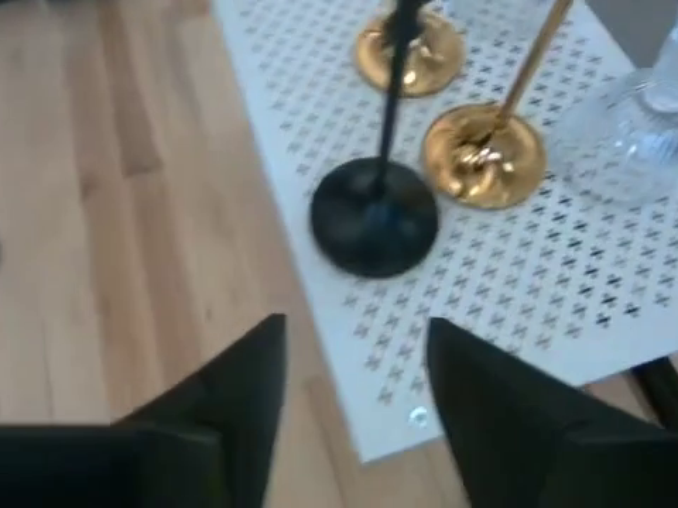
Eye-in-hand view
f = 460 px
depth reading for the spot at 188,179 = 424 mm
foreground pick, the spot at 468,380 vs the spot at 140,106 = the spot at 468,380
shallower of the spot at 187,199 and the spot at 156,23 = the spot at 187,199
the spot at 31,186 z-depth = 421 mm
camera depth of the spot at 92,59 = 477 mm
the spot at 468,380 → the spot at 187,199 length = 377 mm
